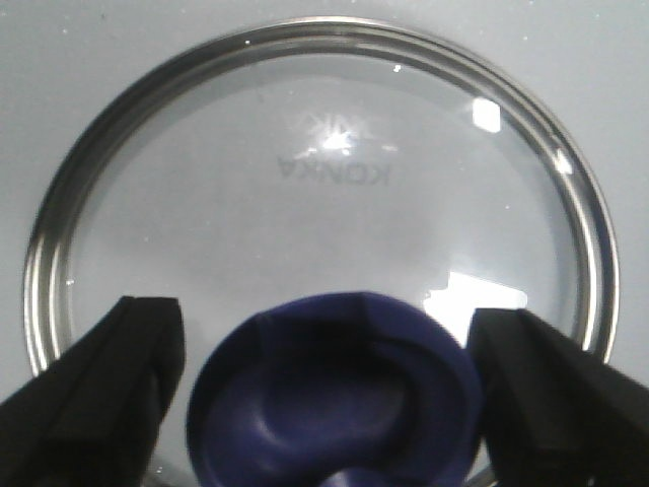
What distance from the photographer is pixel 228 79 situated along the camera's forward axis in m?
0.147

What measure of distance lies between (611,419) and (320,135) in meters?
0.106

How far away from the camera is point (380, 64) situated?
0.486 feet

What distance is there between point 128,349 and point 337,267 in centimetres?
8.5

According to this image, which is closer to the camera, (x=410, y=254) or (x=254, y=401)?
(x=254, y=401)

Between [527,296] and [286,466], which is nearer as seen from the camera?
[286,466]

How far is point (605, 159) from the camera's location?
158 mm

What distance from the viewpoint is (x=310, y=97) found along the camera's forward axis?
0.149 meters

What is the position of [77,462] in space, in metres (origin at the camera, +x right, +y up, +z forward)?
(-0.034, -0.033, 0.068)

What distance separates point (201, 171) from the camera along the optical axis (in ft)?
0.501

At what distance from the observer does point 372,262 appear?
0.161 m

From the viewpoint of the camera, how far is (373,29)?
0.473 feet

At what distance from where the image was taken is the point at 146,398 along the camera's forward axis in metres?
0.082

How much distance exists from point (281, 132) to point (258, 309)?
0.057m

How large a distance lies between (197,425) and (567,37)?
0.477ft

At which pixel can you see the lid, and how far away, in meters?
(325, 172), 0.154 meters

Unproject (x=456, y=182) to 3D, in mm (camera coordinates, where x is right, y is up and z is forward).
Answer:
(41, 12, 157)

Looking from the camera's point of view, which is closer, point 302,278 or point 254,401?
point 254,401
